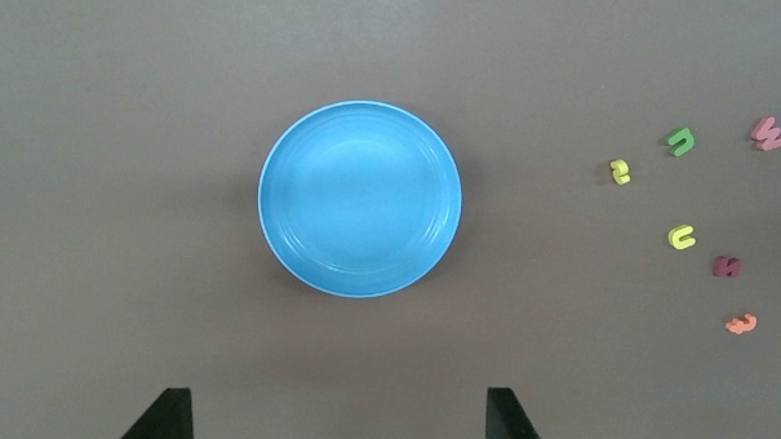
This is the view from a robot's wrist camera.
The distance from the fingertips to the blue plate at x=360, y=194 is 14 inches.
